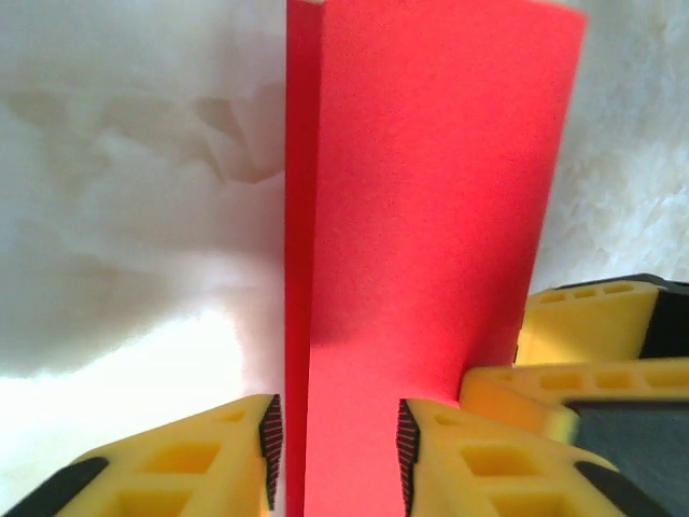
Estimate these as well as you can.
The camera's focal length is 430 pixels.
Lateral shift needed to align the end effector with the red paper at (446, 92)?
25 mm right
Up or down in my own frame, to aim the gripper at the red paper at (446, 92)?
up
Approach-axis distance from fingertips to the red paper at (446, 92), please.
around 39 mm
